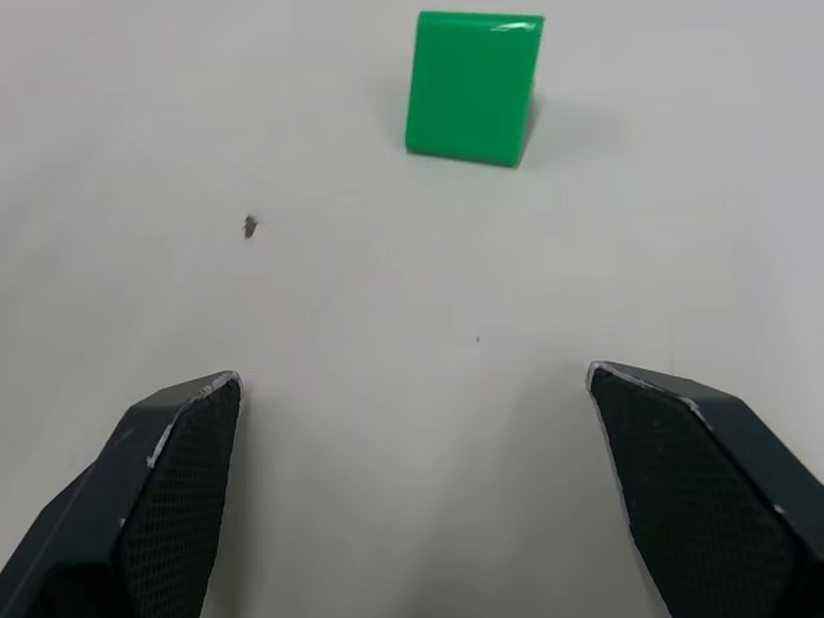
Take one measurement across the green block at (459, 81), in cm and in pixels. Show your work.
True span ≈ 2.7 cm
Edge pixels: (413, 75), (530, 91)
Apparent span = √((530 - 413)² + (91 - 75)²) = 118 px
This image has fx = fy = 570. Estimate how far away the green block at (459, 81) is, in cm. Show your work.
Distance = focal length × true span / apparent span = 570 × 2.7 / 118 = 13.0 cm
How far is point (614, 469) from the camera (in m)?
0.093
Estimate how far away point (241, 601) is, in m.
0.088
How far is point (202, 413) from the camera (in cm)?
7.9
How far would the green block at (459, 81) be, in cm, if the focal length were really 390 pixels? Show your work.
Distance = focal length × true span / apparent span = 390 × 2.7 / 118 = 8.9 cm
